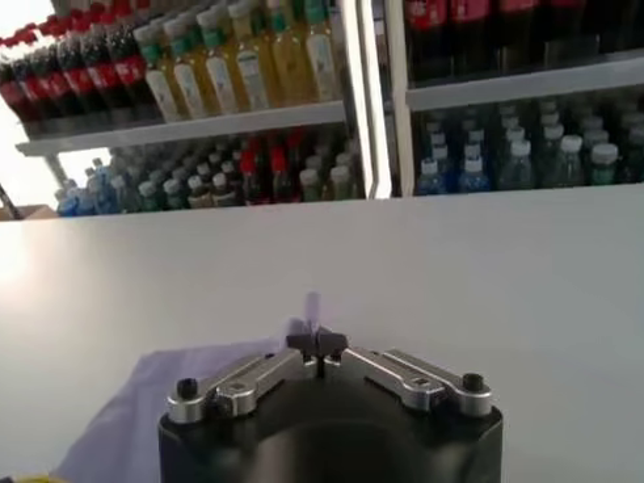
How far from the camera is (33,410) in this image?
0.789 ft

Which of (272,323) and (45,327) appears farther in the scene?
(45,327)

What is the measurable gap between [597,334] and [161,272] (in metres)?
0.282

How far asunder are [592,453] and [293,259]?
20.1 cm

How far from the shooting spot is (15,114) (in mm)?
1059

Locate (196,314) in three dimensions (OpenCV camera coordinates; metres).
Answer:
(-0.083, 0.048, 0.282)

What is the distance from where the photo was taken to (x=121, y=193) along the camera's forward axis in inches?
43.69

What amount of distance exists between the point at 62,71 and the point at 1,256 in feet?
2.453

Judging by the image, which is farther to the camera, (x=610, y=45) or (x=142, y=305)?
(x=610, y=45)

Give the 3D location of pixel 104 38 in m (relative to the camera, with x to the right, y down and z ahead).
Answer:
(-0.464, -0.431, 0.907)

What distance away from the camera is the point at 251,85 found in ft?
2.863

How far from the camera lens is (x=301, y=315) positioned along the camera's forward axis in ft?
0.865

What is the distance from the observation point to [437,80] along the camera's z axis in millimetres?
786

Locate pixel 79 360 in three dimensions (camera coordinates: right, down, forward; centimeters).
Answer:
(-15.4, 7.5, 26.7)

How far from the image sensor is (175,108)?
94.0 cm

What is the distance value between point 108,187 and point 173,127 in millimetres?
351

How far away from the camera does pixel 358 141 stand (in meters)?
0.758

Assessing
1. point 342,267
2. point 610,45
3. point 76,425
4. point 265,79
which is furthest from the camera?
point 265,79

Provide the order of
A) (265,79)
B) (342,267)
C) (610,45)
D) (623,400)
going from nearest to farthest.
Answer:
(623,400) → (342,267) → (610,45) → (265,79)

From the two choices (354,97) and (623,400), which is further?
(354,97)

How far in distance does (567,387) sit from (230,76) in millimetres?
841

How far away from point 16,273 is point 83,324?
0.134m

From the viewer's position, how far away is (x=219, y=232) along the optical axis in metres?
0.360
